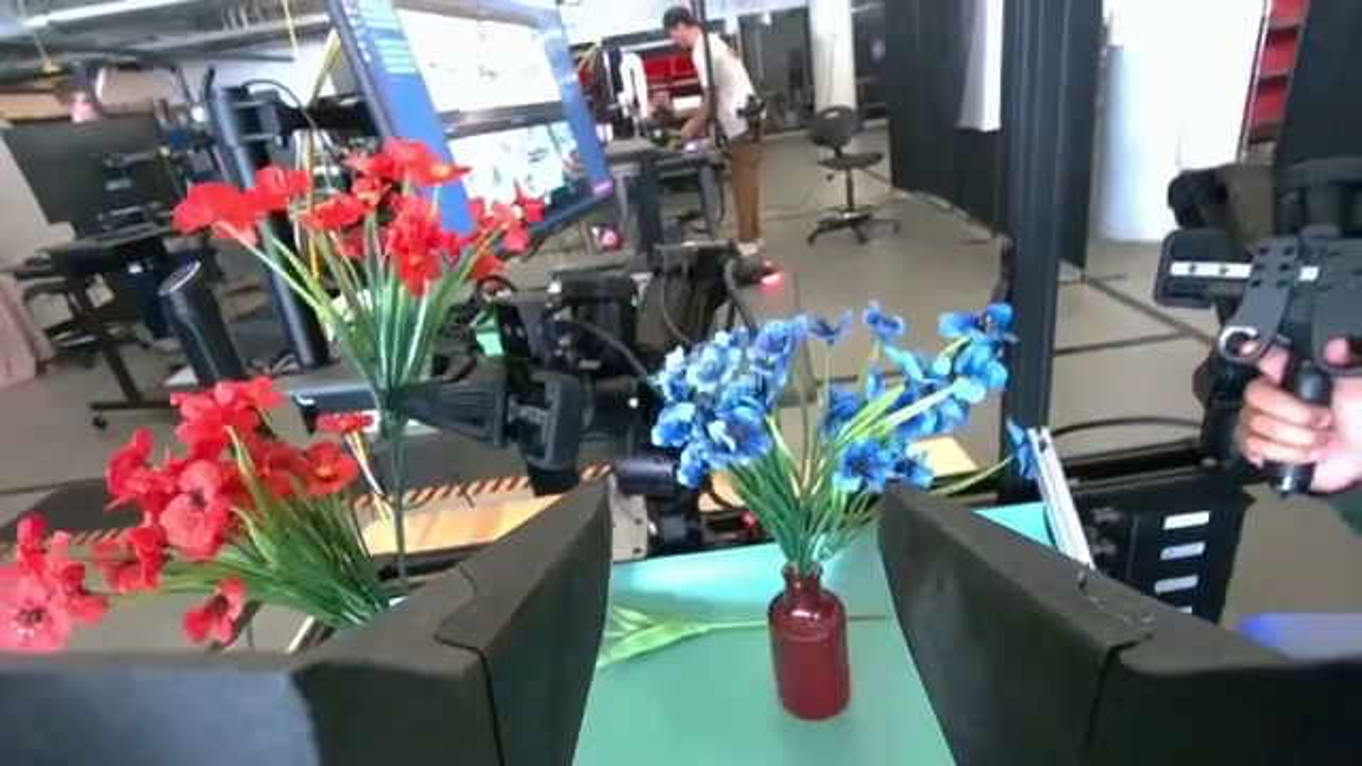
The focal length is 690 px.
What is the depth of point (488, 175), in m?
0.994
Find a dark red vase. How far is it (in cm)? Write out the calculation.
Location: (805, 615)
Endpoints: (772, 645), (846, 640)
Span in the image = √((846 - 772)² + (645 - 640)²) = 74 px
Real span ≈ 5.5 cm
Depth = focal length × real span / span in the image = 690 × 5.5 / 74 = 51.3 cm
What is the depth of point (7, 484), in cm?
312.0
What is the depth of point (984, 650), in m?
0.077
